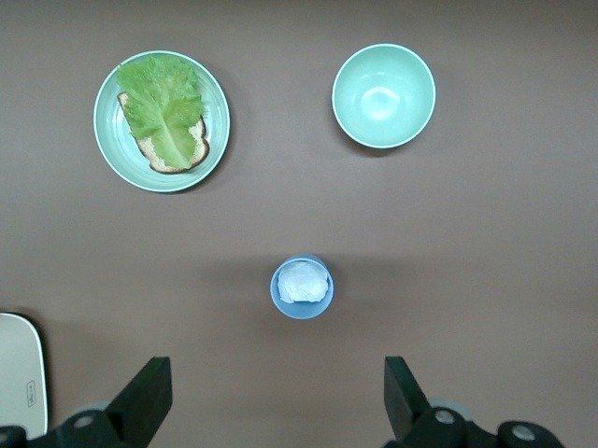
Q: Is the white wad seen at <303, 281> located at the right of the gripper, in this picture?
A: yes
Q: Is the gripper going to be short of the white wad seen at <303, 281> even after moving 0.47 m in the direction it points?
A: no
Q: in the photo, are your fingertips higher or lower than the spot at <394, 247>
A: lower
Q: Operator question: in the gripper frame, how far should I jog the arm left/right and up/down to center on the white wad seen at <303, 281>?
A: right by 0.011 m / down by 0.040 m
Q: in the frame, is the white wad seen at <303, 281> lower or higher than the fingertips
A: higher
